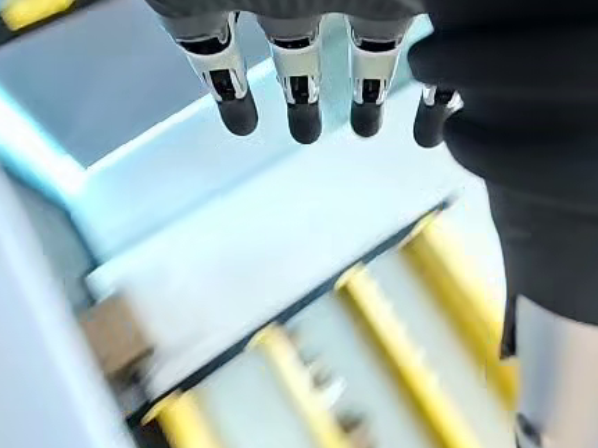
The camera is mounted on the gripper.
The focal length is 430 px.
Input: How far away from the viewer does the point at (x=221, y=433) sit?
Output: 110.2 cm
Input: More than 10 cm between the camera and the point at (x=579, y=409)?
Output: no
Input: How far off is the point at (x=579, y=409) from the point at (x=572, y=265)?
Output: 2.6 cm
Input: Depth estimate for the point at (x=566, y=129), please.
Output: 5.2 cm
